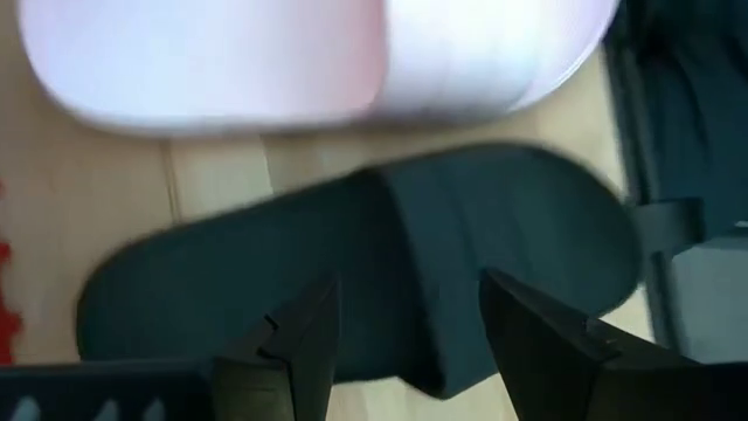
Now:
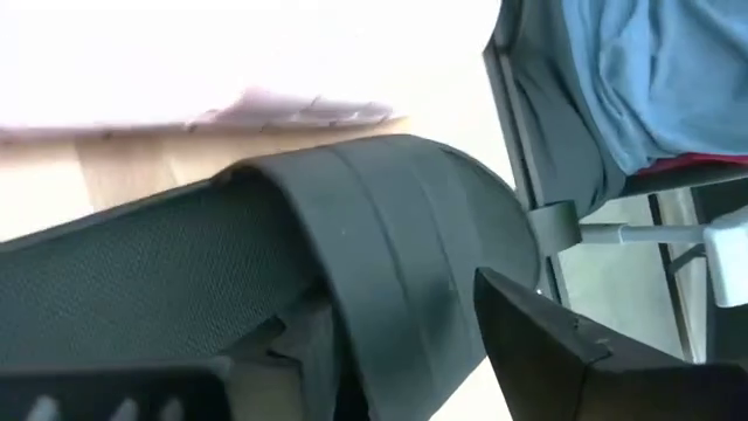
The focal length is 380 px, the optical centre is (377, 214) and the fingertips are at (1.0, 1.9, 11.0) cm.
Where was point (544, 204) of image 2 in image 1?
[658, 199]
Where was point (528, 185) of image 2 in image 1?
[640, 180]
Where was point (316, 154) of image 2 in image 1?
[420, 165]
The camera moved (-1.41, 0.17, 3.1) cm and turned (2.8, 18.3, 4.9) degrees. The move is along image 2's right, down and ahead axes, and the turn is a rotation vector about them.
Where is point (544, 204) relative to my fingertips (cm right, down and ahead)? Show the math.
Match in image 1: (658, 199)
Lens distortion: small
Without the rotation = (658, 199) rotated by (-2.8, -18.3, -4.9) degrees = (500, 203)
Shift in x = 500 − 544 = -44 px
Pixels from centre = 500 − 377 = 123 px
Depth = (focal length × move right − pixels from centre × move ahead) ÷ shift = (380 × (-1.41) − 123 × 3.1) ÷ (-44) = (-535.8 − 381.3) ÷ (-44) = -917.1 ÷ (-44) = 20.8 cm
Right of the camera = (x − centre x) × depth ÷ focal length = (544 − 377) × 20.8 ÷ 380 = 9.1 cm
Down from the camera = (y − centre y) × depth ÷ focal length = (204 − 214) × 20.8 ÷ 380 = -0.5 cm
Offset = (right, down, depth) − fingertips = (9.1, -0.5, 20.8) − (1.0, 1.9, 11.0) = (8.1, -2.4, 9.8) cm
Would closing now pinch that exact spot? no
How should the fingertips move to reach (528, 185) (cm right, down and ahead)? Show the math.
Match in image 1: (640, 180)
Lens distortion: small
Without the rotation = (640, 180) rotated by (-2.8, -18.3, -4.9) degrees = (486, 188)
Shift in x = 486 − 528 = -42 px
Pixels from centre = 486 − 377 = 109 px
Depth = (focal length × move right − pixels from centre × move ahead) ÷ shift = (380 × (-1.41) − 109 × 3.1) ÷ (-42) = (-535.8 − 337.9) ÷ (-42) = -873.7 ÷ (-42) = 20.8 cm
Right of the camera = (x − centre x) × depth ÷ focal length = (528 − 377) × 20.8 ÷ 380 = 8.3 cm
Down from the camera = (y − centre y) × depth ÷ focal length = (185 − 214) × 20.8 ÷ 380 = -1.6 cm
Offset = (right, down, depth) − fingertips = (8.3, -1.6, 20.8) − (1.0, 1.9, 11.0) = (7.3, -3.5, 9.8) cm
Would closing now pinch that exact spot? no
